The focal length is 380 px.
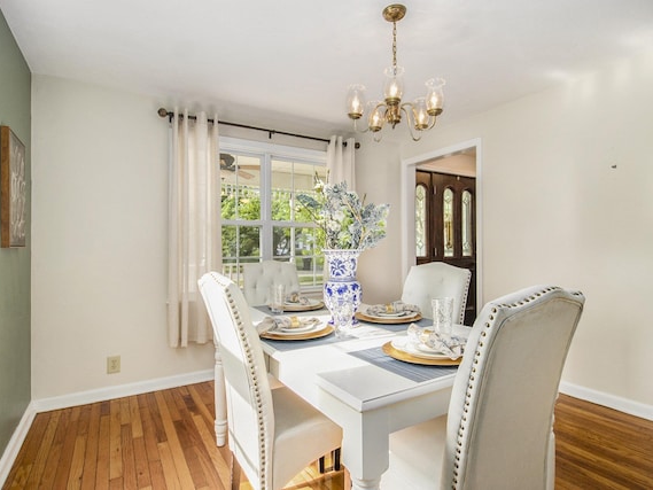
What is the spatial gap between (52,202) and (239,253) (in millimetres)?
1468

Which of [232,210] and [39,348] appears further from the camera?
[232,210]

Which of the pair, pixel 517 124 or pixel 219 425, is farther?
pixel 517 124

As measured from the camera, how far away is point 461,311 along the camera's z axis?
2340 millimetres

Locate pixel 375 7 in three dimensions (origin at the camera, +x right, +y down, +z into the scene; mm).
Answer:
(253, -1223, 1936)

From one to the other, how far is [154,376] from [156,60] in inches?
93.8

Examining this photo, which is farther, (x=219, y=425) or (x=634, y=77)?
(x=634, y=77)

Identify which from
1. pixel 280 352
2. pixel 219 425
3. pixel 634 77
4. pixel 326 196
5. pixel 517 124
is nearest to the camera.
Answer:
pixel 280 352

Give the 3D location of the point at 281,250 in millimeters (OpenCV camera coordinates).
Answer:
(-448, 58, 3737)

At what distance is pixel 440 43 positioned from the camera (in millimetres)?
2291

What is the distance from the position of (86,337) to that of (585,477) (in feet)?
10.6

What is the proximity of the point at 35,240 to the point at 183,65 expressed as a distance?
63.2 inches

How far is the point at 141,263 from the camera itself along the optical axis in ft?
9.85

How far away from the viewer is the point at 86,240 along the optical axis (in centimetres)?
279

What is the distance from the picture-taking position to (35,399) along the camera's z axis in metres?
2.61

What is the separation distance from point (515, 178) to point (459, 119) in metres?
0.84

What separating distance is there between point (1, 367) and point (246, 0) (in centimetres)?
226

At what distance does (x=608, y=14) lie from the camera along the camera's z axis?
2.03 metres

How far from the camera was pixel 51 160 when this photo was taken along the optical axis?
2687 mm

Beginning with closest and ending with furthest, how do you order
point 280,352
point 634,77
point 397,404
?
point 397,404 → point 280,352 → point 634,77

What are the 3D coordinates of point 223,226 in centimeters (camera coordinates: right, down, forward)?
(-95, -17, 343)

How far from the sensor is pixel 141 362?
118 inches

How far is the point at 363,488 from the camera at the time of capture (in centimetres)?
104
